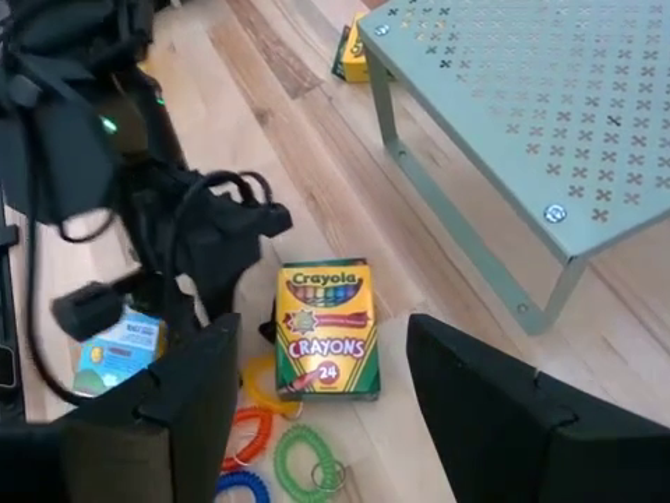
According to the wrist camera, the Crayola box at 327,336 sits relative to the claw's center line at 11 cm down.
In the photo, the Crayola box at 327,336 is found to the right of the gripper.
The forward offset of the Crayola box at 327,336 from the gripper's fingertips along the gripper's pointing direction is 19 cm.
